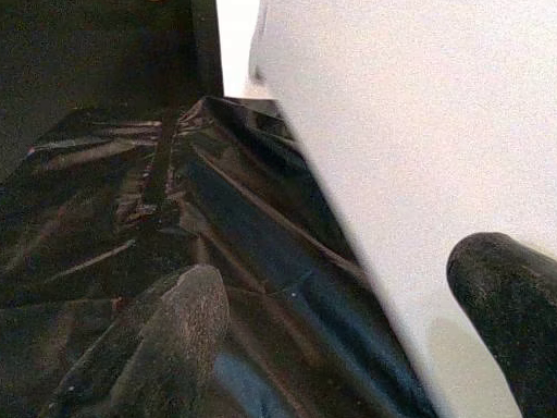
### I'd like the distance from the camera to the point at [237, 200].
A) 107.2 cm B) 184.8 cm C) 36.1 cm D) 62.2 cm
C

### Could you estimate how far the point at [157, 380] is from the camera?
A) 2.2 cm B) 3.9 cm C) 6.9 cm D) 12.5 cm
C

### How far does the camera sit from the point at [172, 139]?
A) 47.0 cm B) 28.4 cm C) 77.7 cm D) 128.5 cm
A

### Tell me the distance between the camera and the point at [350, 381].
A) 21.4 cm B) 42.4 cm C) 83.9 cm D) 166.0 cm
A

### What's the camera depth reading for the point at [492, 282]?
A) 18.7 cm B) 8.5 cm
B

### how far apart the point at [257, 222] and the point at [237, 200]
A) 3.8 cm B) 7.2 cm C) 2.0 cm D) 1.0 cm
A

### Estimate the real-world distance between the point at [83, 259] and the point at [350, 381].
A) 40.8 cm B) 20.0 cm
B

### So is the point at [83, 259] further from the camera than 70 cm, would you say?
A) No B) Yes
A

